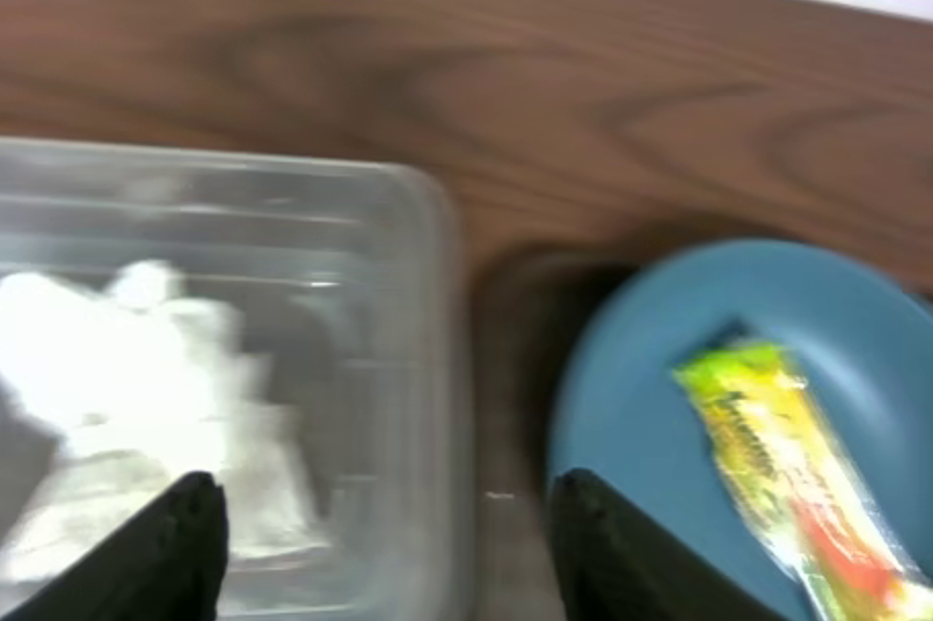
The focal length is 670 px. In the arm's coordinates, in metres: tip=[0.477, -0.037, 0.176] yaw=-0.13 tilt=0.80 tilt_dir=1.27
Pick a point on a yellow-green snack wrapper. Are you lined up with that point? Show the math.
Yellow-green snack wrapper: at (798, 492)
Spot straight below the gripper: (303, 498)
Offset right in the image ~ 0.197 m
Offset up in the image ~ 0.004 m
Image right, in the arm's axes = (cos(yaw), sin(yaw)) = (cos(-0.13), sin(-0.13)) = (0.992, -0.130)
Image up, in the arm's axes = (-sin(yaw), cos(yaw)) = (0.130, 0.992)
Move = offset right * image right + offset up * image up = 0.197 * (0.992, -0.130) + 0.004 * (0.130, 0.992) = (0.196, -0.022) m
Goal = tip + move = (0.477, -0.037) + (0.196, -0.022) = (0.673, -0.059) m
Distance to move = sqrt(0.196**2 + (-0.022)**2) = 0.197 m
Lined up (within 0.02 m)? 0.197 >= 0.02, so no
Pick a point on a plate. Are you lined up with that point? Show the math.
Plate: at (913, 400)
Spot straight below the gripper: (303, 498)
Offset right in the image ~ 0.258 m
Offset up in the image ~ 0.042 m
Image right, in the arm's axes = (cos(yaw), sin(yaw)) = (cos(-0.13), sin(-0.13)) = (0.992, -0.130)
Image up, in the arm's axes = (-sin(yaw), cos(yaw)) = (0.130, 0.992)
Move = offset right * image right + offset up * image up = 0.258 * (0.992, -0.130) + 0.042 * (0.130, 0.992) = (0.261, 0.008) m
Goal = tip + move = (0.477, -0.037) + (0.261, 0.008) = (0.738, -0.029) m
Distance to move = sqrt(0.261**2 + 0.008**2) = 0.261 m
Lined up (within 0.02 m)? 0.261 >= 0.02, so no
